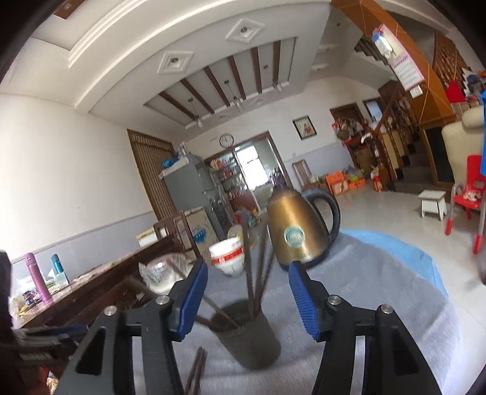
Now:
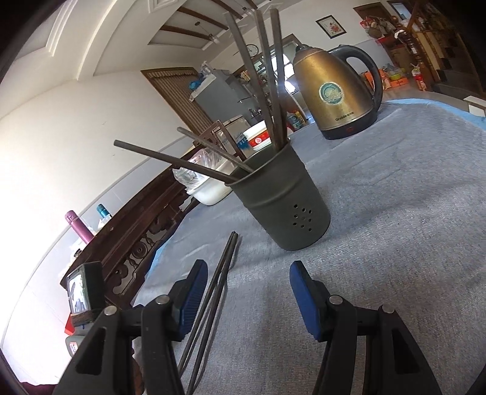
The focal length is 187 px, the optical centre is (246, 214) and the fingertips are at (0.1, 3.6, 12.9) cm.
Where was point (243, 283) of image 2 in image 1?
[214, 389]
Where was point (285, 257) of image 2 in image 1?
[248, 374]
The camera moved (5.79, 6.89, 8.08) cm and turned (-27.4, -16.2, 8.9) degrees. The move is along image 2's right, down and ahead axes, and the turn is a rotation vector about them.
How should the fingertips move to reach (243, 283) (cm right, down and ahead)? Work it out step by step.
Match in image 1: (214, 389)
Lens distortion: too large to triangulate
Depth by eye ~ 20.8 cm
Right of the camera ~ -0.4 cm
Down from the camera ~ 8.0 cm
From the fingertips = (right, down, depth) - fingertips = (-0.4, 8.0, 20.8) - (0.1, 3.6, 12.9) = (-0.5, 4.4, 7.9) cm
Would the fingertips close on that exact spot? no
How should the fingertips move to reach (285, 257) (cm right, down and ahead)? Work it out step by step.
Match in image 1: (248, 374)
Lens distortion: too large to triangulate
Depth by eye ~ 19.7 cm
Right of the camera ~ 4.3 cm
Down from the camera ~ 4.7 cm
From the fingertips = (right, down, depth) - fingertips = (4.3, 4.7, 19.7) - (0.1, 3.6, 12.9) = (4.2, 1.1, 6.8) cm
Would the fingertips close on that exact spot? no
